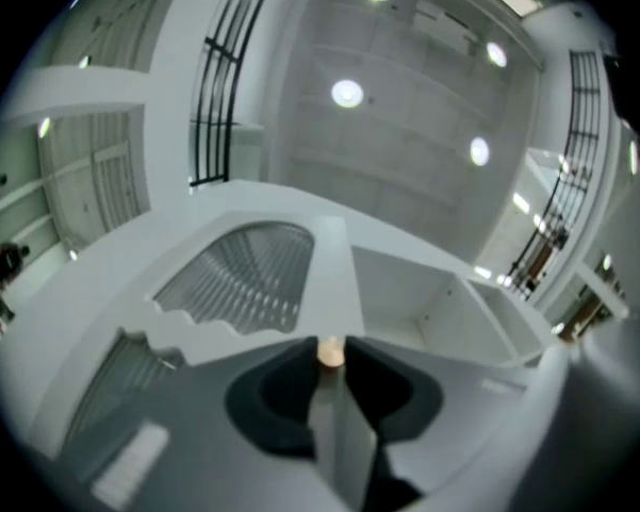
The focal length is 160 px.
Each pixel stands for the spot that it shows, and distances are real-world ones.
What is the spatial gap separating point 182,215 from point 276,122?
2.922 metres

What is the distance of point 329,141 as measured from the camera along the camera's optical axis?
3.252 metres

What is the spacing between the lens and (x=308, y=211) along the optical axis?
1.328 m

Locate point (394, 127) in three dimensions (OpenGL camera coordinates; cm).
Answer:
(164.8, 294.8, -284.9)

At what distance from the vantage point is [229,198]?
4.170 feet

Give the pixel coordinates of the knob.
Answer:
(329,353)

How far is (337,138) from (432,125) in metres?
2.289

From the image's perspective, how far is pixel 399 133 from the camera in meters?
2.910

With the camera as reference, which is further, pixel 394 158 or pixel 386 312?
pixel 394 158

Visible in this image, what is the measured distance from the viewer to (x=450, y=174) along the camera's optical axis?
3115 mm

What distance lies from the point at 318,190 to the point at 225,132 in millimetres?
2682

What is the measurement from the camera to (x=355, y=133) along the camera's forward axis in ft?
10.135

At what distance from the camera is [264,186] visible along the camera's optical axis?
6.119ft

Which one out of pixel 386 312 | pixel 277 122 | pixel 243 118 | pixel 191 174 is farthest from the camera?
pixel 277 122

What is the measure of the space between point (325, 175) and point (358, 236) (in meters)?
3.286

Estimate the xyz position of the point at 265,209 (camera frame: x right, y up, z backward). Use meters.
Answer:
(-0.417, 0.358, -1.177)

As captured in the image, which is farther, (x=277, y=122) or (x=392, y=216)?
(x=392, y=216)

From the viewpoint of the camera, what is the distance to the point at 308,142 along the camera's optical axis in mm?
3322
